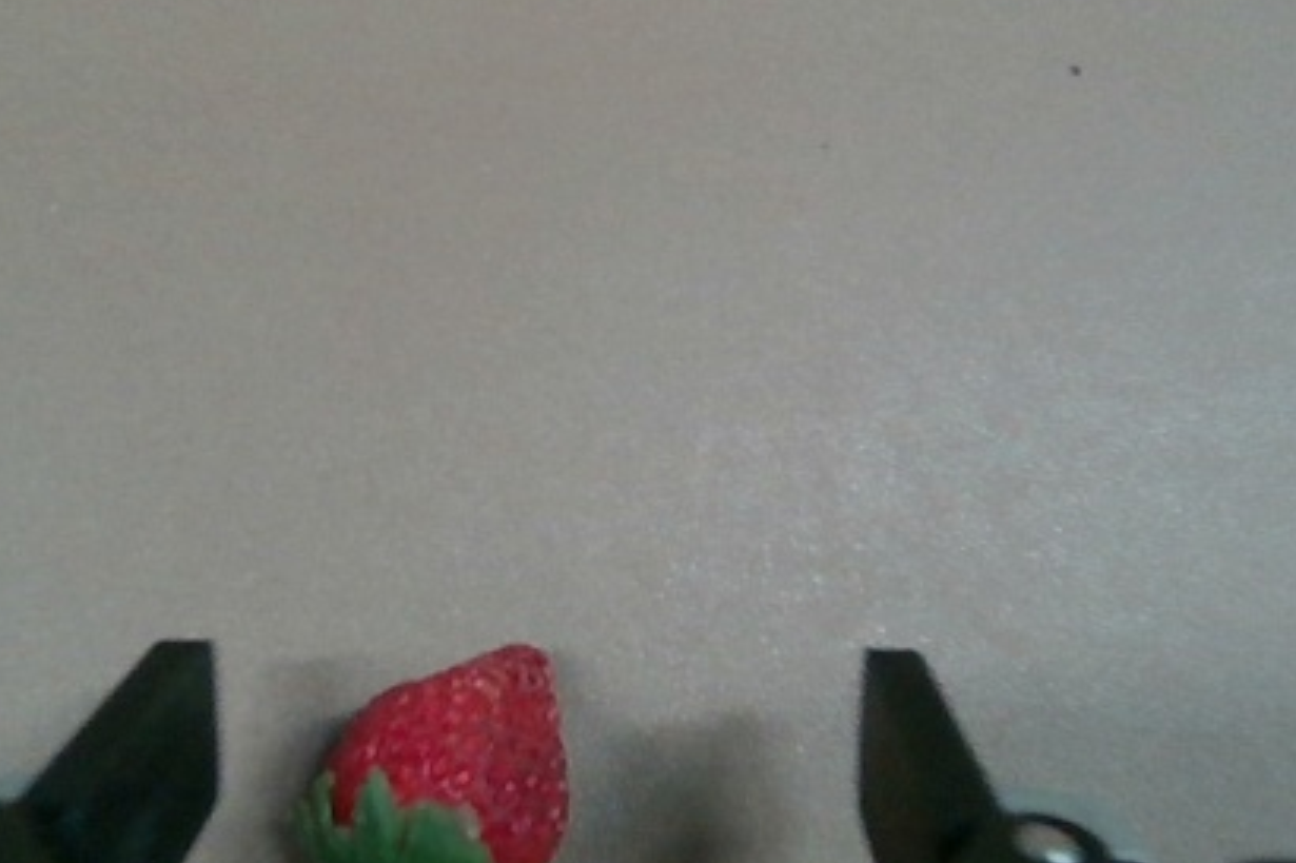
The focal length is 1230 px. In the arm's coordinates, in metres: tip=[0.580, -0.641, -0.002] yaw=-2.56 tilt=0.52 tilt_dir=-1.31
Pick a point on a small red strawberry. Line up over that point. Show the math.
Small red strawberry: pixel (434, 807)
Where the gripper would land: (540, 729)
Error right in the picture ≈ -0.015 m
Error up in the picture ≈ -0.009 m
Picture right, in the arm's axes = (cos(yaw), sin(yaw)) = (cos(-2.56), sin(-2.56)) = (-0.836, -0.549)
Picture up, in the arm's axes = (-sin(yaw), cos(yaw)) = (0.549, -0.836)
Move = error right · picture right + error up · picture up = -0.015 · (-0.836, -0.549) + (-0.009) · (0.549, -0.836) = (0.008, 0.016) m
New position = tip + move = (0.580, -0.641) + (0.008, 0.016) = (0.588, -0.625) m
Length of the move = √(0.008² + 0.016²) = 0.018 m
Already lined up (within 0.02 m)? 0.018 < 0.02, so yes
